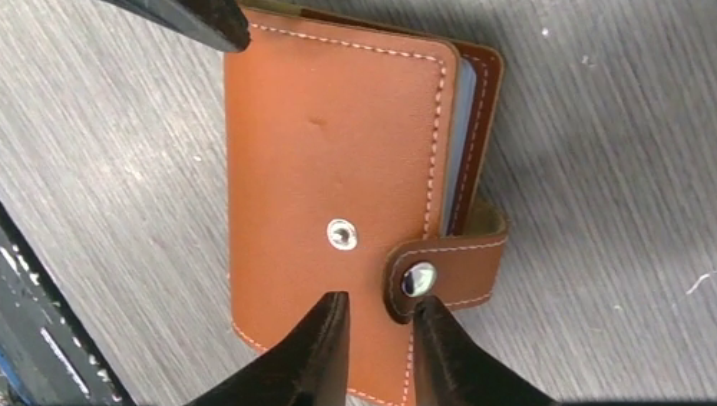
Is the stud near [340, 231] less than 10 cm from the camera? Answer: no
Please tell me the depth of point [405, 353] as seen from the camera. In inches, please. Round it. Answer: about 7 in
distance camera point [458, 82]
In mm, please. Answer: about 137 mm
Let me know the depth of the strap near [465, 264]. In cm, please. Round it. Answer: about 16 cm
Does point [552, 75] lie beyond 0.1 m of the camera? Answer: yes
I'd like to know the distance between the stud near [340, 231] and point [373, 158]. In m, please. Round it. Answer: about 0.02 m
